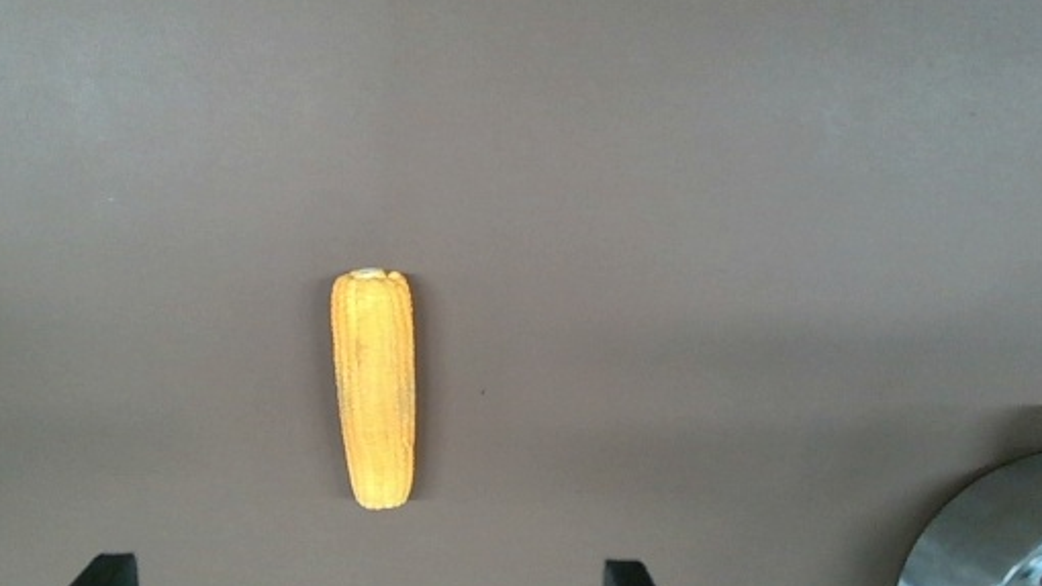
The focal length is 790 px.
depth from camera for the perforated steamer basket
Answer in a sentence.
I'd estimate 0.474 metres.
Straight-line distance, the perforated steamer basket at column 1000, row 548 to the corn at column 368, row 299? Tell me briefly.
About 0.412 metres, straight-line.
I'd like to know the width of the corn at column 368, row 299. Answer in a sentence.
It measures about 0.047 metres.
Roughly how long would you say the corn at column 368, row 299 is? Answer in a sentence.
I make the corn at column 368, row 299 about 0.155 metres.
